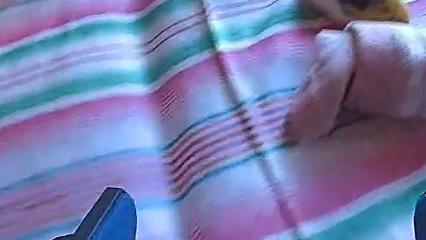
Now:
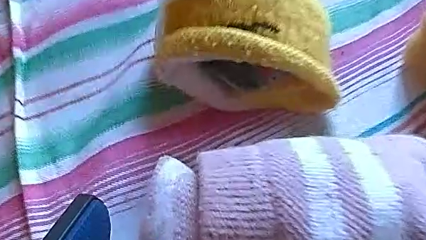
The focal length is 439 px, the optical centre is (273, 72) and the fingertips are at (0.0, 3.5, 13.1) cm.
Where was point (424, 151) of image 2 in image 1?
out of view
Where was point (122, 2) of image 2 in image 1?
out of view
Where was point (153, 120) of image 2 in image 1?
[302, 23]
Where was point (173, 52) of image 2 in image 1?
out of view
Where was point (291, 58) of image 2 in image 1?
out of view
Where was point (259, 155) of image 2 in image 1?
[380, 25]
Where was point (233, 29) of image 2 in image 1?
out of view
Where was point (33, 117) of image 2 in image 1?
[221, 16]
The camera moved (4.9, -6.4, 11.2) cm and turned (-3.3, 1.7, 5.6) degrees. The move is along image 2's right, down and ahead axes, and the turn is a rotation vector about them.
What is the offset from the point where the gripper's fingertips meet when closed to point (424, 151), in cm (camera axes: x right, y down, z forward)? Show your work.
Match in image 1: out of view, so can't triangulate
Depth by eye ~ 11.8 cm
Right of the camera ~ 4.3 cm
Down from the camera ~ 2.2 cm
From the fingertips = (right, down, depth) - fingertips = (4.3, 2.2, 11.8) - (0.0, 3.5, 13.1) = (4.3, -1.3, -1.3) cm
Between the fingers? maybe
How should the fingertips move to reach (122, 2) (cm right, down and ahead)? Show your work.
Match in image 1: out of view, so can't triangulate
Depth by eye ~ 19.4 cm
Right of the camera ~ -7.0 cm
Down from the camera ~ -3.3 cm
From the fingertips = (right, down, depth) - fingertips = (-7.0, -3.3, 19.4) - (0.0, 3.5, 13.1) = (-7.0, -6.8, 6.3) cm
Between the fingers? no
